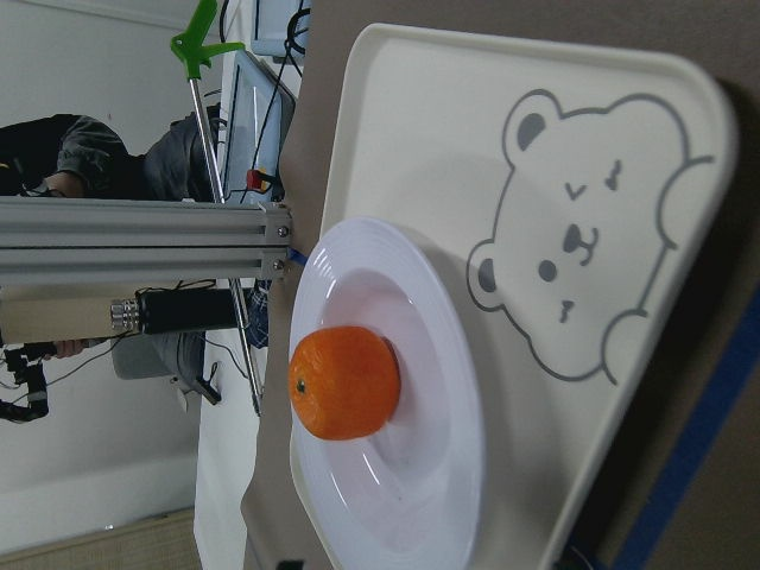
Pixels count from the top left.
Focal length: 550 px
Check whether the width of the orange is under 14 cm. (Y/N) -> Y.
How far back from the lens is the orange? -> 31.6 cm.
